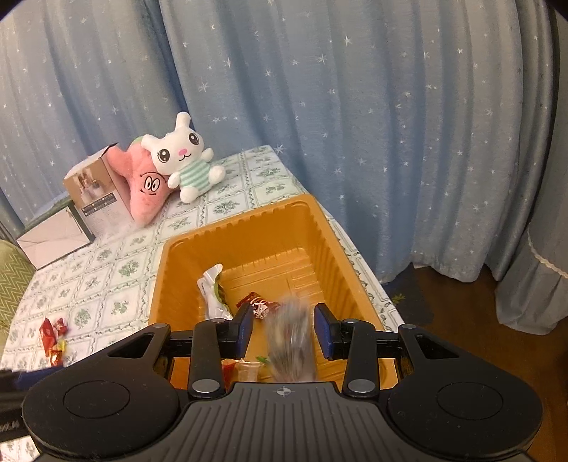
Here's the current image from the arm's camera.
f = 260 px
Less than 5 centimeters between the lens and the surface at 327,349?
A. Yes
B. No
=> B
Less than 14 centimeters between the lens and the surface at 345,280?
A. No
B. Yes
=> A
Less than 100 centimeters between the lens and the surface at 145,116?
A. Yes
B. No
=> A
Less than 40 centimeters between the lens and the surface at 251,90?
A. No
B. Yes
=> A
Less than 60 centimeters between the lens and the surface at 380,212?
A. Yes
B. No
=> B
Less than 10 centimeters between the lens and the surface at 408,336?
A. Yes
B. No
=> A
